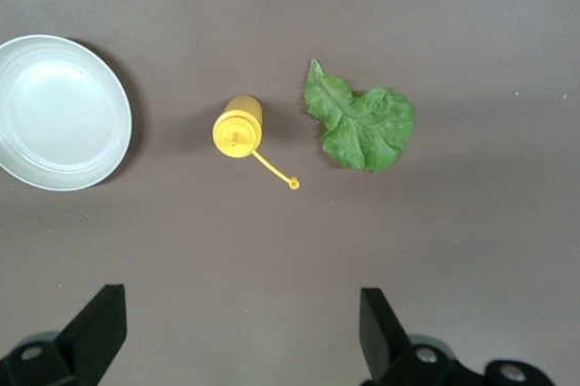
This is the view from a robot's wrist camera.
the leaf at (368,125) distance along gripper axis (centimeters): 36.6
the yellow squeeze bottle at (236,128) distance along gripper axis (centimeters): 22.3
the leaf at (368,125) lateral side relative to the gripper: right
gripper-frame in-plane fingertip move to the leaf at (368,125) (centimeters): right by 13.9 and up by 5.0
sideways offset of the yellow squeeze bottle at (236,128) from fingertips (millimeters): left by 21
